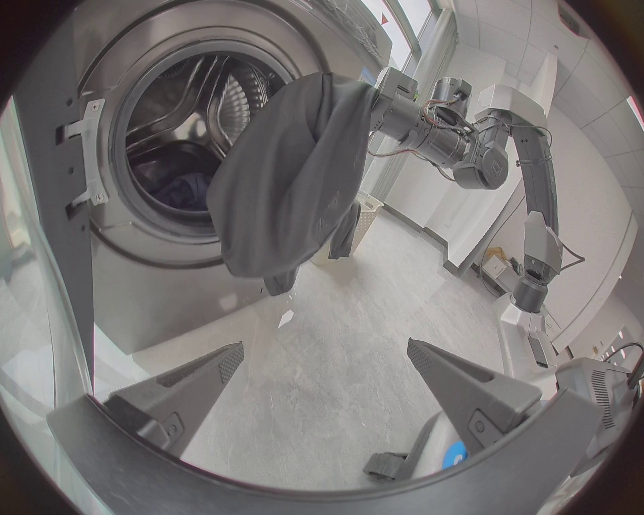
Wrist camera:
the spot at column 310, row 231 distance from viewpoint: 216 millimetres.
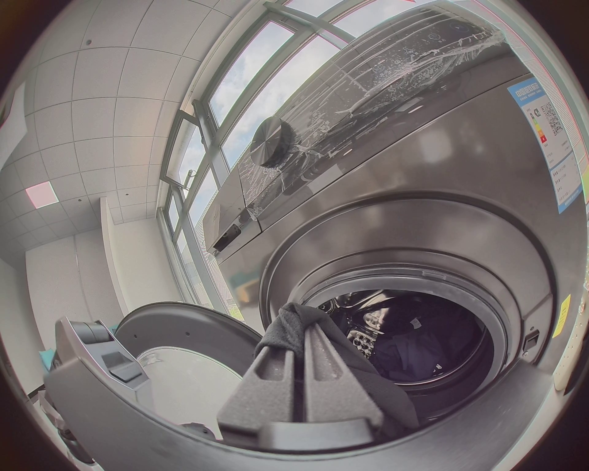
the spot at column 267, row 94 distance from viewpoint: 1068 millimetres.
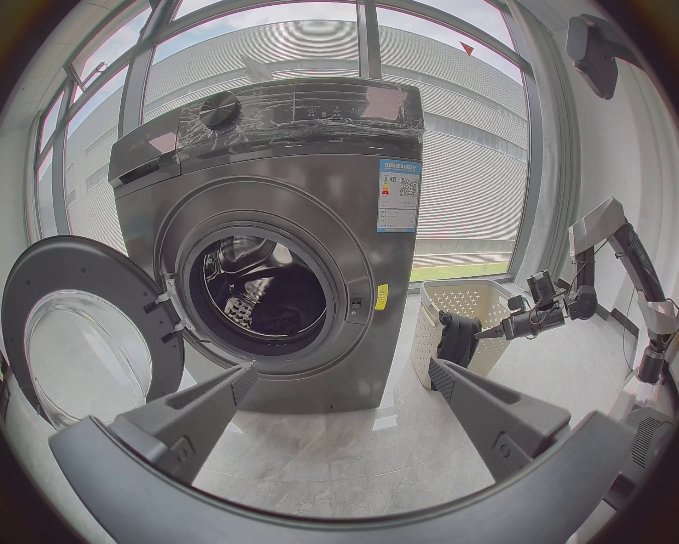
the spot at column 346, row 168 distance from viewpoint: 237 millimetres.
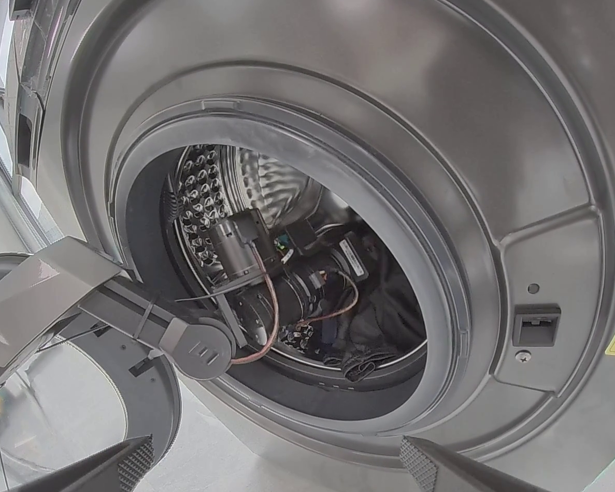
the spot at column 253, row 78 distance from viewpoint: 110 millimetres.
